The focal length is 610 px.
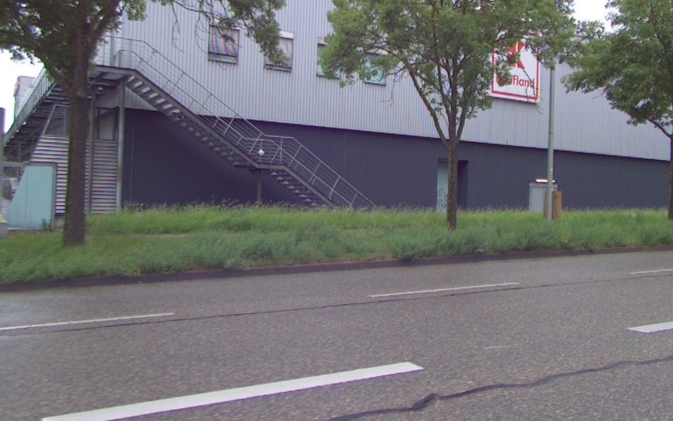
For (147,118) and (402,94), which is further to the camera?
(402,94)

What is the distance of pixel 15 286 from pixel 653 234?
1638cm

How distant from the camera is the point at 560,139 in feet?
122

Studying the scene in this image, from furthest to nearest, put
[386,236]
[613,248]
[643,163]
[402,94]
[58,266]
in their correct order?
[643,163] → [402,94] → [613,248] → [386,236] → [58,266]

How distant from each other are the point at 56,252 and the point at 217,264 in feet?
9.34

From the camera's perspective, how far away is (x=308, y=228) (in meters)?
13.8

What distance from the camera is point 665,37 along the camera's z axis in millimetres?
19539

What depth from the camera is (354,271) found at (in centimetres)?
1145

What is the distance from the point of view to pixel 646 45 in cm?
1958

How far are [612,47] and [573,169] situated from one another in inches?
774

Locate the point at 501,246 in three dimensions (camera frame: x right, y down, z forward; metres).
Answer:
(4.00, 0.82, 14.96)

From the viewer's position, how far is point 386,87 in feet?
99.1

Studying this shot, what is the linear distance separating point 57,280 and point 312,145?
19202 mm

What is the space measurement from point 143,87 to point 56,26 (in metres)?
11.8

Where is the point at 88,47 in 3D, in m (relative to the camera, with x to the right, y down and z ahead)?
(-5.04, -3.18, 12.00)

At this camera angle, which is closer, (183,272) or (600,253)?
(183,272)

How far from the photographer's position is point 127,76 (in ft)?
77.4

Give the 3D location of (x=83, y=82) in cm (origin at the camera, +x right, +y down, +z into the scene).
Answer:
(-510, -247, 1191)

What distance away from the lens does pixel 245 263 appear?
11.5 m

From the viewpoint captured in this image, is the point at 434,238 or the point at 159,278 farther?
the point at 434,238

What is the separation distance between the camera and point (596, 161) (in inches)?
1546

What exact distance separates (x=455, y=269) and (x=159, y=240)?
6.05 m

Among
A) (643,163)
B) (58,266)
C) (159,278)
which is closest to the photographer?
(58,266)
